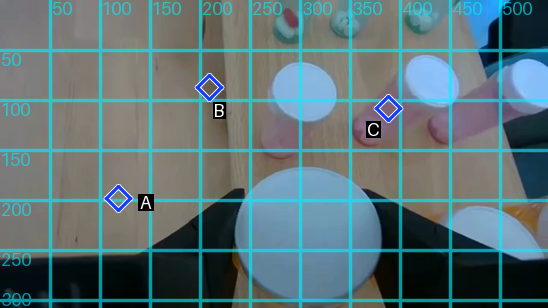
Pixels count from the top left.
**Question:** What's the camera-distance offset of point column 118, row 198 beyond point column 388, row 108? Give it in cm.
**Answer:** The front-to-back separation from point column 388, row 108 back to point column 118, row 198 is 4.8 centimeters.

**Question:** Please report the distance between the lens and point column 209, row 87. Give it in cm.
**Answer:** Point column 209, row 87 is at a depth of 22.2 centimeters.

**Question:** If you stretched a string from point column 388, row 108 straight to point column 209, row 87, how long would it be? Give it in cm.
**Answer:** A string stretched from point column 388, row 108 to point column 209, row 87 would measure 14.1 centimeters.

